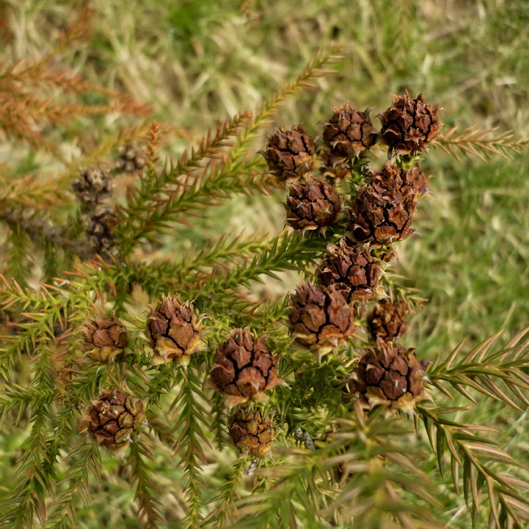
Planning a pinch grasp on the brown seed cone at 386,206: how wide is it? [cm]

1.7cm or so.

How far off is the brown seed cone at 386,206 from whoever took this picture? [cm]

The brown seed cone at 386,206 sits about 20.5cm away.

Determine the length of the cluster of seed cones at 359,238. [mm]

I'd guess 80mm.

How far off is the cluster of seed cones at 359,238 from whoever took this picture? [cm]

The camera is 21.0cm from the cluster of seed cones at 359,238.

